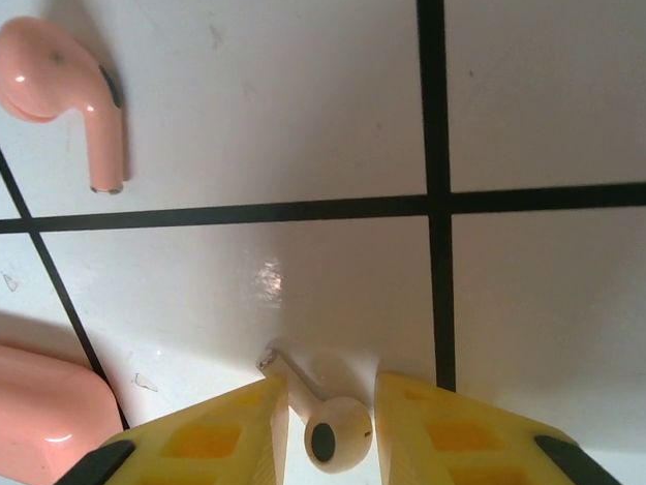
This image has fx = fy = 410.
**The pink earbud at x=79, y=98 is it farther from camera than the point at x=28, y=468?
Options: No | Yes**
No

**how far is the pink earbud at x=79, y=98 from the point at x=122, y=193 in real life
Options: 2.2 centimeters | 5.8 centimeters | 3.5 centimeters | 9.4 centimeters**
2.2 centimeters

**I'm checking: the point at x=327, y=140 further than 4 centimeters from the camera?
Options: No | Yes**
Yes

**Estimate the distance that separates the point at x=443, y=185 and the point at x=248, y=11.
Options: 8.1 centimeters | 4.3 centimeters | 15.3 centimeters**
4.3 centimeters

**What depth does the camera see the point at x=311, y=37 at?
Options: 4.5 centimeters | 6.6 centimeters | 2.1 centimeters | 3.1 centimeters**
6.6 centimeters

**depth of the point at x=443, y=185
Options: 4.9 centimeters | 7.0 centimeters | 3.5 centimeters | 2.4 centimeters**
7.0 centimeters

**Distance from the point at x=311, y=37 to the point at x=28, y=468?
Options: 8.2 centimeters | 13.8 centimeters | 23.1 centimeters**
13.8 centimeters

